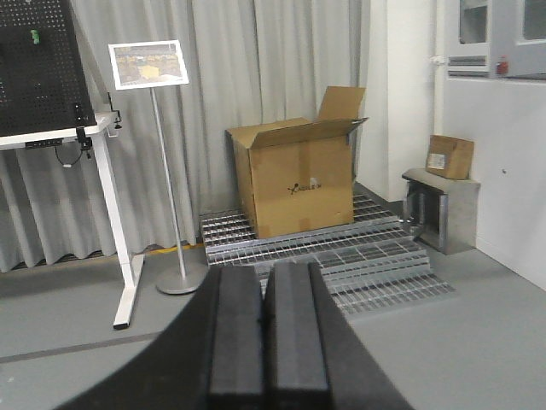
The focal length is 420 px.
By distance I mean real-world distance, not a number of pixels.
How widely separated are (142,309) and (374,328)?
1.00 meters

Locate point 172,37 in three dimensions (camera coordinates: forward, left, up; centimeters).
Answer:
(222.8, 47.5, 78.4)

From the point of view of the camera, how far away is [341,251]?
1936 mm

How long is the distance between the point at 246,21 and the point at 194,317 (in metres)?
2.41

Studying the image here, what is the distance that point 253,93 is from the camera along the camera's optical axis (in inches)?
95.18

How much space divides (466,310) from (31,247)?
7.127ft

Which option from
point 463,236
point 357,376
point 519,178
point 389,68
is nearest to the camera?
point 357,376

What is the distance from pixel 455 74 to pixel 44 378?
224.1 centimetres

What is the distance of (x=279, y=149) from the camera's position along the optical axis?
187.1cm

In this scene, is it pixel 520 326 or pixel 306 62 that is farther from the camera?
pixel 306 62

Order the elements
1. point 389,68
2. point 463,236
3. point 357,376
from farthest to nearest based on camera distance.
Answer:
point 389,68
point 463,236
point 357,376

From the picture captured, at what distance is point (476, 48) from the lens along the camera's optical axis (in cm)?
195.0

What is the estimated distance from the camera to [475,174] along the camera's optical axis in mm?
2092

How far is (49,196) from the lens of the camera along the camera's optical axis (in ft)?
7.45

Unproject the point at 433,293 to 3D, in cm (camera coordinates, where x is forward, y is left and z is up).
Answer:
(179.4, -72.4, -45.6)

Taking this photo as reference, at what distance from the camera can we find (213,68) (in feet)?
7.66

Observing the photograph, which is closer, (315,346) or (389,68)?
(315,346)

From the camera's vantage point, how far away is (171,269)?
2.16 m

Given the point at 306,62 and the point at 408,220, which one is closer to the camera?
the point at 408,220

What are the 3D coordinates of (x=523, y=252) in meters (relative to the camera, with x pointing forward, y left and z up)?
(1.856, -1.141, -0.292)

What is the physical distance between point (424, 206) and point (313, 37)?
1.09 metres

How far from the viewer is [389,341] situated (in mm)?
1553
